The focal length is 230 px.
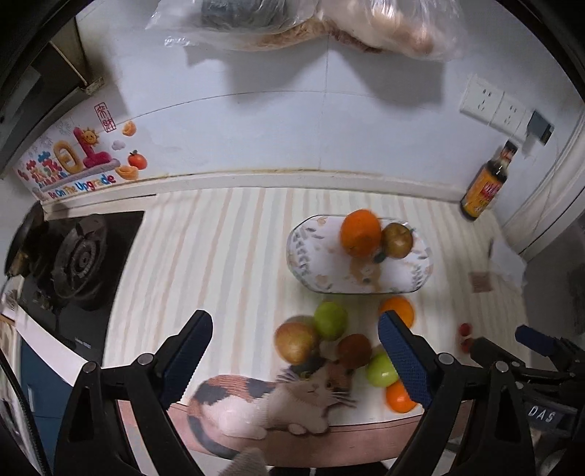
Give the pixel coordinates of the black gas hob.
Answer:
(79, 258)

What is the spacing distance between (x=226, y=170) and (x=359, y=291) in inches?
14.98

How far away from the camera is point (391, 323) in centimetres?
9.6

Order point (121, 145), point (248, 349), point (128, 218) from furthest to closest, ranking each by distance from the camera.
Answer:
point (128, 218) > point (121, 145) > point (248, 349)

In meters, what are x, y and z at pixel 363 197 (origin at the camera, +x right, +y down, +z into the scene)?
(0.160, -0.117, 0.487)

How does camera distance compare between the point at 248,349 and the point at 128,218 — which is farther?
the point at 128,218

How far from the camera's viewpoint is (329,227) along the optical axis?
16.95 inches

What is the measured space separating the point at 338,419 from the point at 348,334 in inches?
5.72

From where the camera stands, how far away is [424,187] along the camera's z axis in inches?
18.22

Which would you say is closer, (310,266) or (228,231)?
(310,266)

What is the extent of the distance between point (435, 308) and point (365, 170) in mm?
322

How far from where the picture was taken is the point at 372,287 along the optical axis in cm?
36.7

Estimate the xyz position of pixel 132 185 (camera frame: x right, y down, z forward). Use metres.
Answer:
(-0.446, -0.175, 0.487)

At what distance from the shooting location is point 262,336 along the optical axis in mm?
345

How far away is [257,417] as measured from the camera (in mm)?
276

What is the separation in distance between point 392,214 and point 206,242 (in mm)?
402

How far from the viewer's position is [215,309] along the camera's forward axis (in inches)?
14.50

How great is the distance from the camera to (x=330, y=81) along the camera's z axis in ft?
0.945
